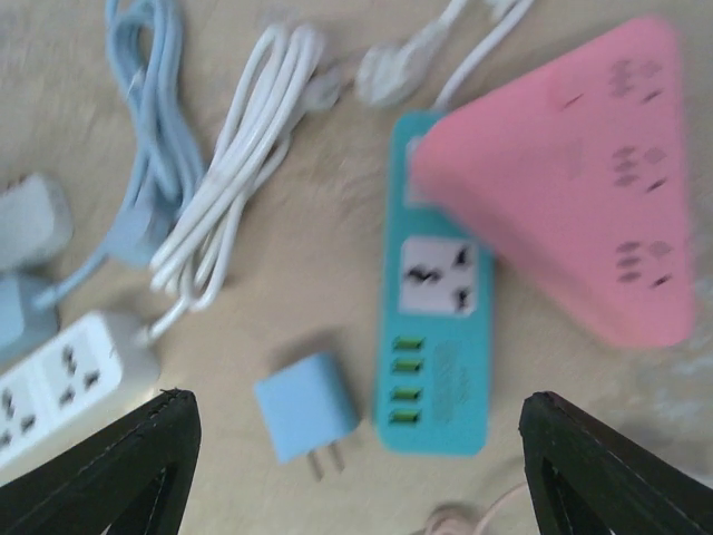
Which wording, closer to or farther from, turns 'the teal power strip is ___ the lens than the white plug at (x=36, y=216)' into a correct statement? closer to
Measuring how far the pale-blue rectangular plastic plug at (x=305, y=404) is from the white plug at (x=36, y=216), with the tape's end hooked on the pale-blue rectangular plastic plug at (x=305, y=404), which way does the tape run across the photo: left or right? left
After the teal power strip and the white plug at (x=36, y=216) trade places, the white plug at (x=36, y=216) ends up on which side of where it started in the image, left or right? right
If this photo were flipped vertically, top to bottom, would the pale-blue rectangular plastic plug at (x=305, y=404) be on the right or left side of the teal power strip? left
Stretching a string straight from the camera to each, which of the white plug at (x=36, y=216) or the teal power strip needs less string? the teal power strip
